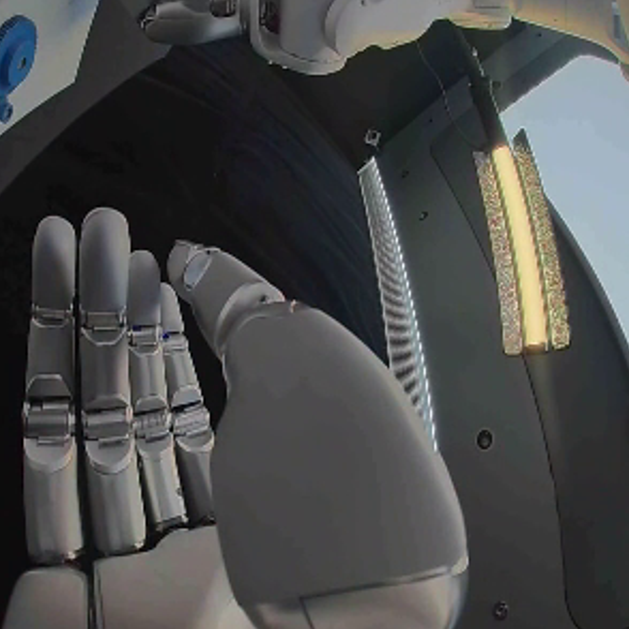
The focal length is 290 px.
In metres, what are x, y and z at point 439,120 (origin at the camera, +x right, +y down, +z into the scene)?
(1.345, -1.576, 2.687)

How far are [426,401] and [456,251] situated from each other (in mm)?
929

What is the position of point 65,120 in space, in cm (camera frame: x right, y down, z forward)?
(-36.9, -26.7, 30.5)

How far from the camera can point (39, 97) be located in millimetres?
195

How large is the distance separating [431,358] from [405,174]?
1603 mm

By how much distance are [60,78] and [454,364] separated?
6.830ft

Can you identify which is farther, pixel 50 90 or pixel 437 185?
pixel 437 185

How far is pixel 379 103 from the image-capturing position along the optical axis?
2.883 metres

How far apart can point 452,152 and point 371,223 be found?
97.3 centimetres

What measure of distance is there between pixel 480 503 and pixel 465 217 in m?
1.626

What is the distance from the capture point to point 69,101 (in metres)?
0.284

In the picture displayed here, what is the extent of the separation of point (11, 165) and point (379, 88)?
330.3cm

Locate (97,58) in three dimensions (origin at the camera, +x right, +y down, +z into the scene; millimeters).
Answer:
(-299, -331, 293)

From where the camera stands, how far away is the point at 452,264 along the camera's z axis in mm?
2113

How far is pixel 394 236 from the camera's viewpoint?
266.4cm

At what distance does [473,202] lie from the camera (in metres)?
2.130

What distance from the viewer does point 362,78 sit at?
8.828 ft

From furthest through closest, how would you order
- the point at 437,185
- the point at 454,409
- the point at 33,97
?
1. the point at 437,185
2. the point at 454,409
3. the point at 33,97

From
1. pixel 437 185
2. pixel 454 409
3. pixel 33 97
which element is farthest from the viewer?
pixel 437 185

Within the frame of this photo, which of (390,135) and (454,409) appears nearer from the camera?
(454,409)

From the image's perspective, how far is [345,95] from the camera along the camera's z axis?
2796 millimetres

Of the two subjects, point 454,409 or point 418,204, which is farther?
point 418,204

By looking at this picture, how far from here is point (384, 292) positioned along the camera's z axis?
2.511m
